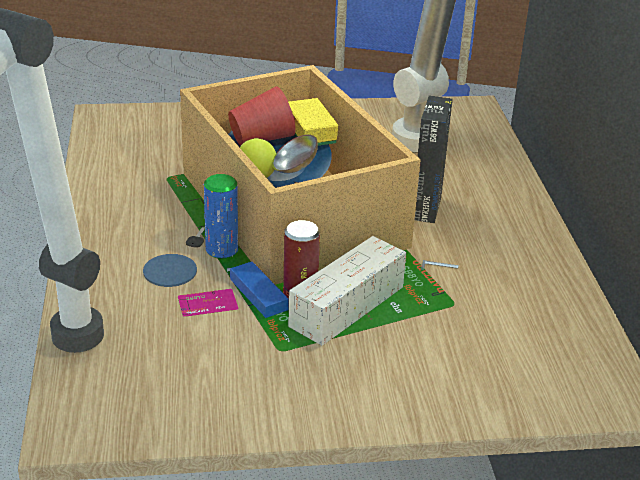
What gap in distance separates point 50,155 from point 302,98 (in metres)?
0.721

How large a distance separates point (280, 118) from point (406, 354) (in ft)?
1.655

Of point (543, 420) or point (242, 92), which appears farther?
point (242, 92)

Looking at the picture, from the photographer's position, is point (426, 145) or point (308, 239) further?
point (426, 145)

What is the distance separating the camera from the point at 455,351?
5.190 ft

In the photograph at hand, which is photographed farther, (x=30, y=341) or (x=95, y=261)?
(x=30, y=341)

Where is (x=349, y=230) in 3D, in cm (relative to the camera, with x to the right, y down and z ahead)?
(4.7, -1.5, 171.5)

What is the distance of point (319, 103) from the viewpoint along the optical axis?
191.8cm

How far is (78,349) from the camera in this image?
5.059 ft

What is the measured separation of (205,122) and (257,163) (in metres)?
0.112

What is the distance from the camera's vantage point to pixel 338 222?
169.6 cm

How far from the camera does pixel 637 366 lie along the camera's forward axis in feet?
5.144

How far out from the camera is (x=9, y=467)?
8.363 ft

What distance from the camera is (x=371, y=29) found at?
10.729ft

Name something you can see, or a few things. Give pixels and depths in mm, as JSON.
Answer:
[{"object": "can", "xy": [300, 253], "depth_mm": 1587}, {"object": "box", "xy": [346, 290], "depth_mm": 1581}]

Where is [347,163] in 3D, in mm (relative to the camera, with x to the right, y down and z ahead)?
(49, -136, 1918)

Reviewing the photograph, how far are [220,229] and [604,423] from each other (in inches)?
25.89

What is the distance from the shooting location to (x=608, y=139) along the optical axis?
5.912 ft
